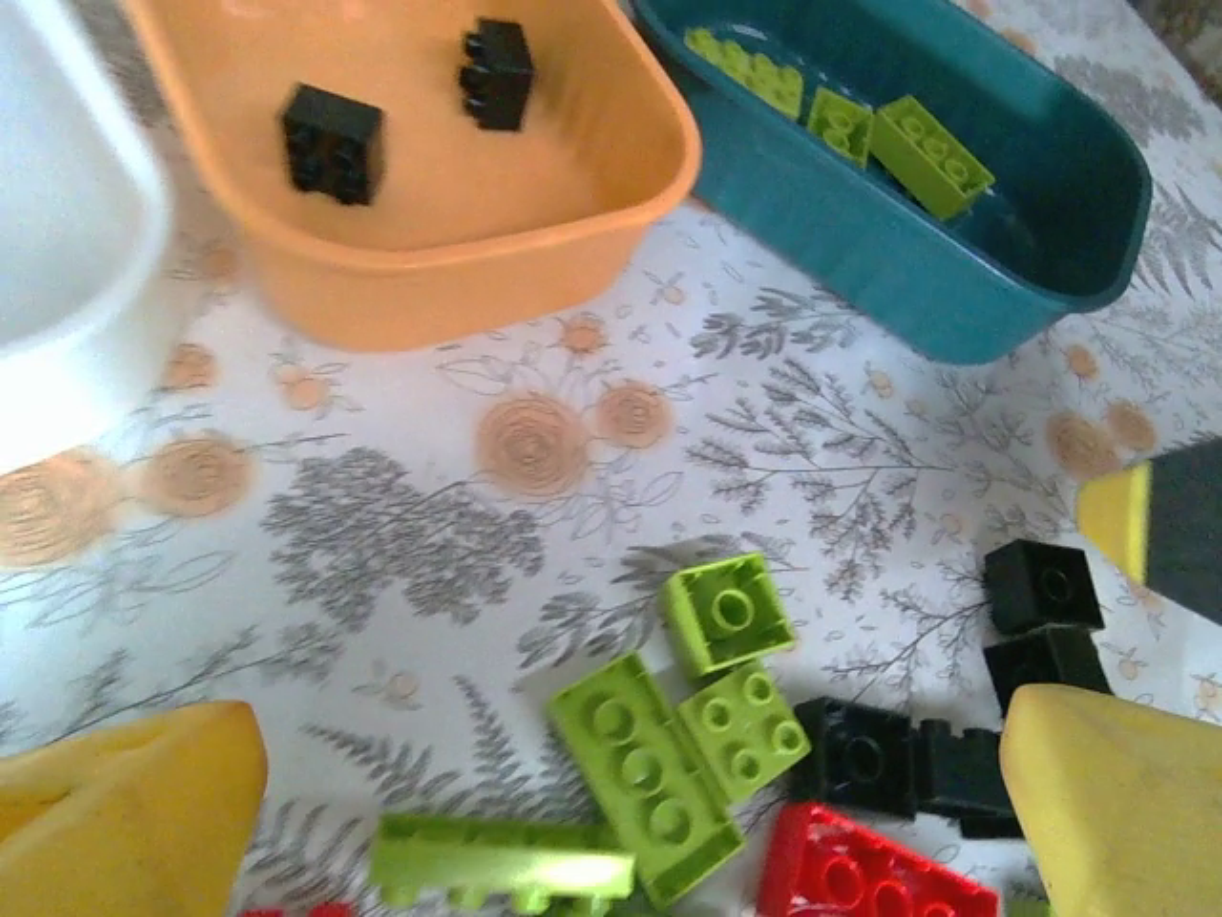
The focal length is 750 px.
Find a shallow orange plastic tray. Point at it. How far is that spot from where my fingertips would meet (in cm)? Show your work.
Where the fingertips would meet: at (631, 732), depth ~ 9.4 cm
Shallow orange plastic tray: at (396, 277), depth ~ 21.3 cm
Ahead = object depth - fingertip depth = 21.3 - 9.4 = 11.9 cm
Right of the fingertips ~ -6.5 cm
Down from the fingertips ~ -8.6 cm
Total distance = sqrt(ahead**2 + right**2 + down**2) = sqrt(11.9**2 + (-6.5)**2 + (-8.6)**2) = 16.1 cm
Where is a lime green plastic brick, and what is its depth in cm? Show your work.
Location: (642, 768)
Edge pixels: (592, 675), (702, 878)
Size in pixels = sqrt((702 - 592)**2 + (878 - 675)**2) = 231 px
Actual size ~ 6.3 cm
Distance from the camera = focal length * actual size / size in pixels = 750 * 6.3 / 231 = 20.5 cm
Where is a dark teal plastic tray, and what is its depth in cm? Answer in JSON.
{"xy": [1041, 249], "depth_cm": 38.7}
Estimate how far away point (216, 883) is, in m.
0.085
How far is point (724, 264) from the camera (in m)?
0.332
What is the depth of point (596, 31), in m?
0.289
